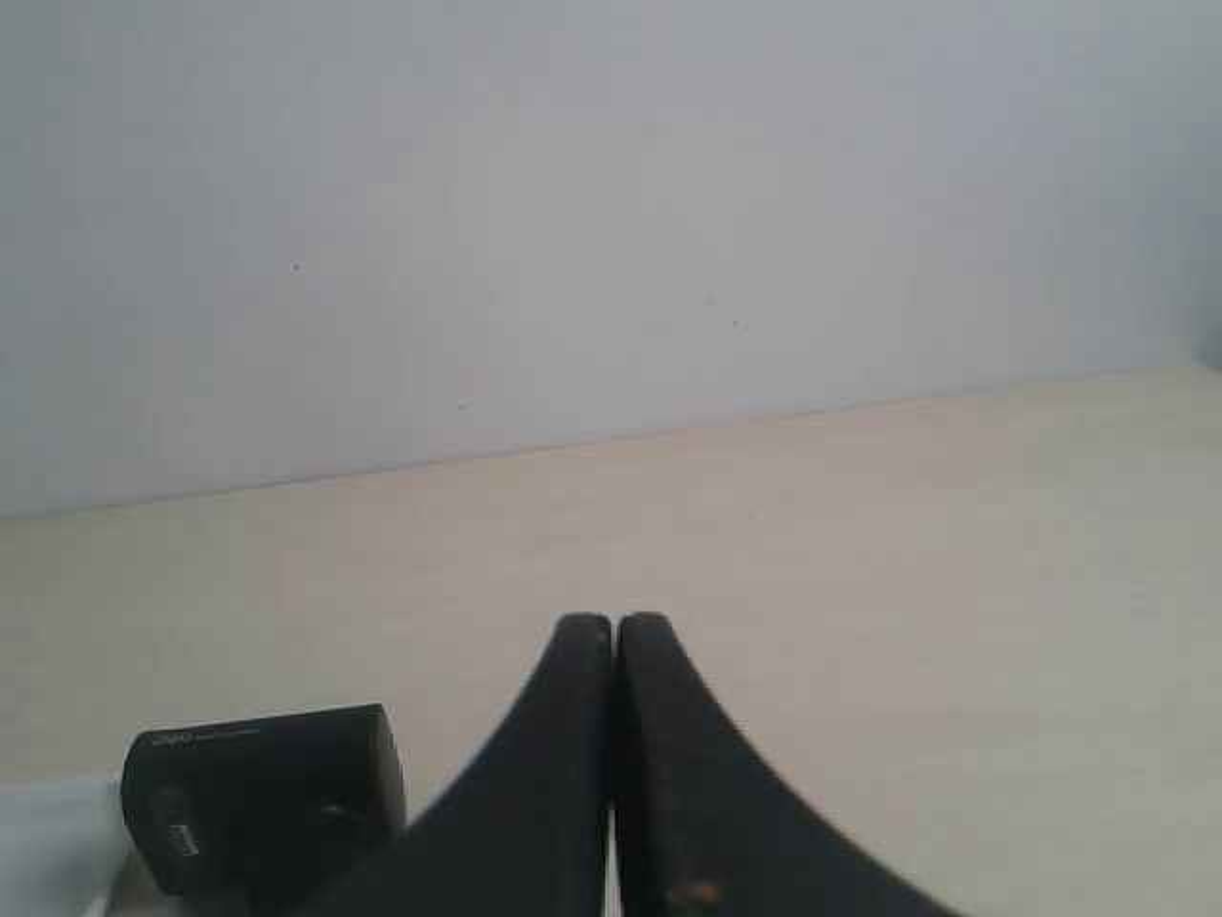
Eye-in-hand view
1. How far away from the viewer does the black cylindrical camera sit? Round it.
Its depth is about 35 centimetres.
